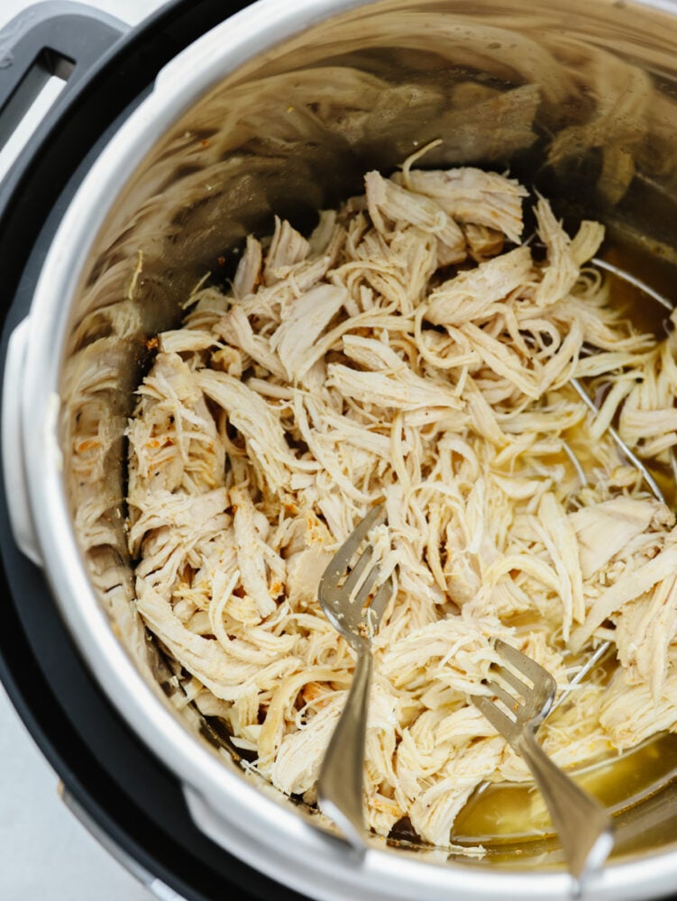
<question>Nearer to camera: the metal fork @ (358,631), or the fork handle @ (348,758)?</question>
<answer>The fork handle.</answer>
